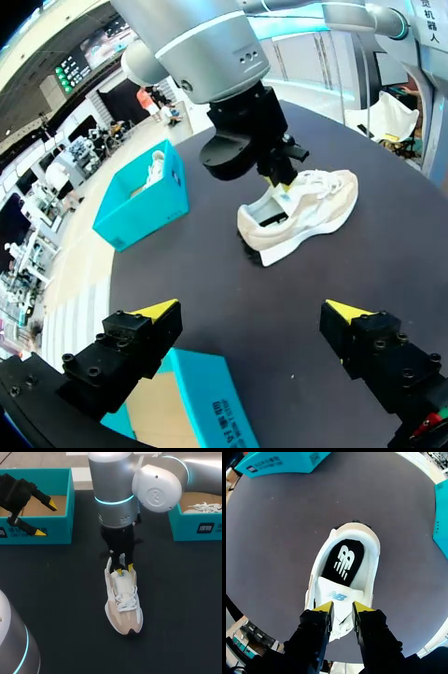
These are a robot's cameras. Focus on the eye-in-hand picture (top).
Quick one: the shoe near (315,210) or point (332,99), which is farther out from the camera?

point (332,99)

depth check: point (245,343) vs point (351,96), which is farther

point (351,96)

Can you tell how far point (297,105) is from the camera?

83 centimetres

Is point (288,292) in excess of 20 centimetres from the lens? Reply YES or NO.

YES

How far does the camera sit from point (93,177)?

557 centimetres

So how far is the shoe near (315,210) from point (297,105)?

80 centimetres

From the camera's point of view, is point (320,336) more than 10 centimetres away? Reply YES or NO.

YES

